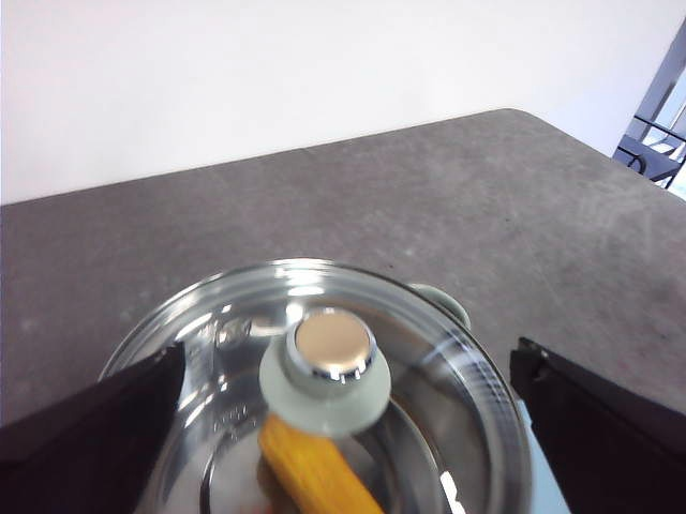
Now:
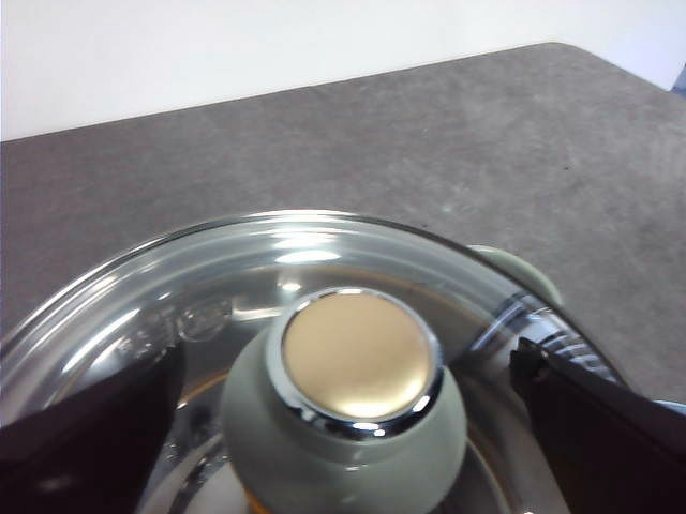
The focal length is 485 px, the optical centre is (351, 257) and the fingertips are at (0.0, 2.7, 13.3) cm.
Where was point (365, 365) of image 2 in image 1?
[336, 348]
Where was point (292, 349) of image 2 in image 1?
[300, 340]
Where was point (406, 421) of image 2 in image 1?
[355, 375]
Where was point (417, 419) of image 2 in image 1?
[360, 375]
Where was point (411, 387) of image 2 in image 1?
[357, 359]
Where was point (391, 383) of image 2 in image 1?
[348, 357]
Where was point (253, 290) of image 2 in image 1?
[267, 312]
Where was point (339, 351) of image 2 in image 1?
[323, 341]
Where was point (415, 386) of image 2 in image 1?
[359, 359]
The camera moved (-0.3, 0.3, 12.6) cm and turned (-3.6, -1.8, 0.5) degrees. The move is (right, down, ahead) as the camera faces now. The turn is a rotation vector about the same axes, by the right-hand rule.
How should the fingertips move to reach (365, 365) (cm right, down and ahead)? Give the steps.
Same point in image 1: (336, 348)
Lens distortion: small
With the camera's turn undone = (336, 348) rotated by (3.6, 1.8, -0.5) degrees = (352, 317)
Disparity in y = 317 - 365 = -48 px
Pixels from centre = 317 - 257 = 60 px
Depth = (focal length * move down - pixels from centre * move ahead) / disparity = (485 * 0.3 - 60 * 12.6) / (-48) = (145.5 - 756) / (-48) = -610.5 / (-48) = 12.7 cm
Right of the camera = (x - centre x) * depth / focal length = (365 - 351) * 12.7 / 485 = 0.4 cm
Down from the camera = (y - centre y) * depth / focal length = (365 - 257) * 12.7 / 485 = 2.8 cm
From the fingertips = (right, down, depth) - fingertips = (0.4, 2.8, 12.7) - (0.0, 2.7, 13.3) = (0.4, 0.1, -0.6) cm
Between the fingers? yes
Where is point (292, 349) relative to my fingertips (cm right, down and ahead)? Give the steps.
Same point in image 1: (300, 340)
Lens distortion: small
With the camera's turn undone = (300, 340) rotated by (3.6, 1.8, -0.5) degrees = (316, 309)
Disparity in y = 309 - 349 = -40 px
Pixels from centre = 309 - 257 = 52 px
Depth = (focal length * move down - pixels from centre * move ahead) / disparity = (485 * 0.3 - 52 * 12.6) / (-40) = (145.5 - 655.2) / (-40) = -509.7 / (-40) = 12.7 cm
Right of the camera = (x - centre x) * depth / focal length = (292 - 351) * 12.7 / 485 = -1.5 cm
Down from the camera = (y - centre y) * depth / focal length = (349 - 257) * 12.7 / 485 = 2.4 cm
From the fingertips = (right, down, depth) - fingertips = (-1.5, 2.4, 12.7) - (0.0, 2.7, 13.3) = (-1.5, -0.3, -0.6) cm
Between the fingers? yes
